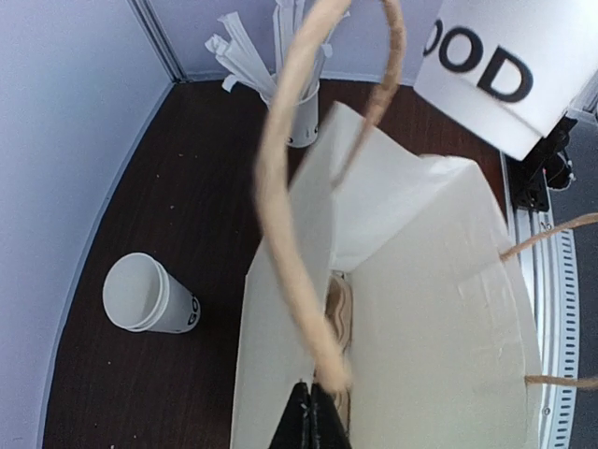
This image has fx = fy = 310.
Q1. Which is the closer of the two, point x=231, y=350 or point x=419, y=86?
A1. point x=419, y=86

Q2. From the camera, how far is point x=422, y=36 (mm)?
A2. 490

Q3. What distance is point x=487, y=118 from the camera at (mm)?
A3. 98

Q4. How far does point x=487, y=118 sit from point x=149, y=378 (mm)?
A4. 485

